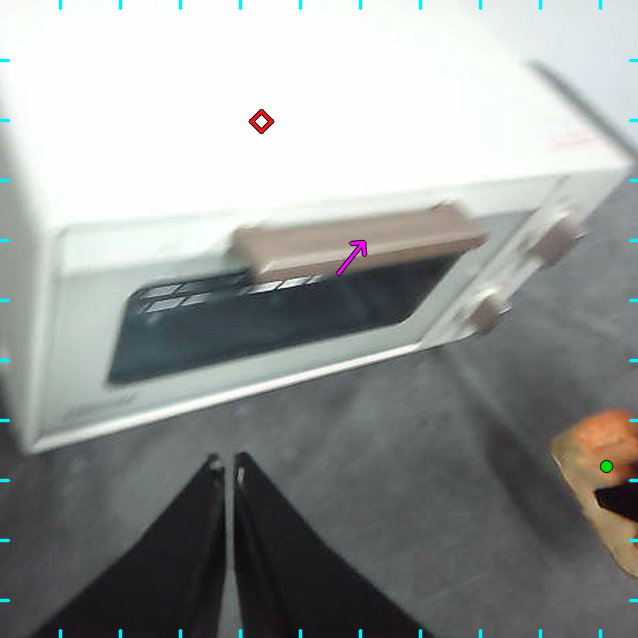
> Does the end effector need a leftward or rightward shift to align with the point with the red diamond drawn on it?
right
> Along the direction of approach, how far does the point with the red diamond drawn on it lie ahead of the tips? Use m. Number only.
0.189
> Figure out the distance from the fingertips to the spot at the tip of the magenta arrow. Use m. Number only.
0.168
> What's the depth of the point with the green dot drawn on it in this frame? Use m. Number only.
0.370
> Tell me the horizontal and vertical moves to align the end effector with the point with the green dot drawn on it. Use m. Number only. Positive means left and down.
-0.225, 0.138
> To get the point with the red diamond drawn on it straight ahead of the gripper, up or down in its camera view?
up
